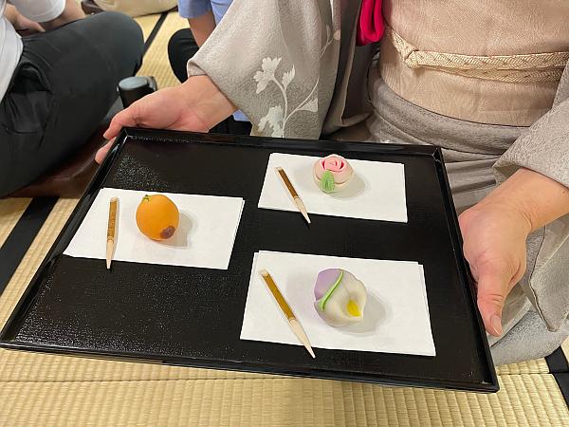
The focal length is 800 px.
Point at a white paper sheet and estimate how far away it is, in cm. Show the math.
Location: (381, 308)
Edges: (248, 295), (427, 314)
Span in the image = √((427 - 248)² + (314 - 295)²) = 180 px
Actual span ≈ 14.3 cm
Depth = focal length × actual span / span in the image = 800 × 14.3 / 180 = 63.6 cm
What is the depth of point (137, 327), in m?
0.629
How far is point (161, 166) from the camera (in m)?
0.754
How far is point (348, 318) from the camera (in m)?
0.619
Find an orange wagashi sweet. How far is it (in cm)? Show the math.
Location: (157, 216)
Edges: (147, 194), (167, 238)
Span in the image = √((167 - 147)² + (238 - 194)²) = 48 px
Actual span ≈ 4.0 cm
Depth = focal length × actual span / span in the image = 800 × 4.0 / 48 = 66.7 cm
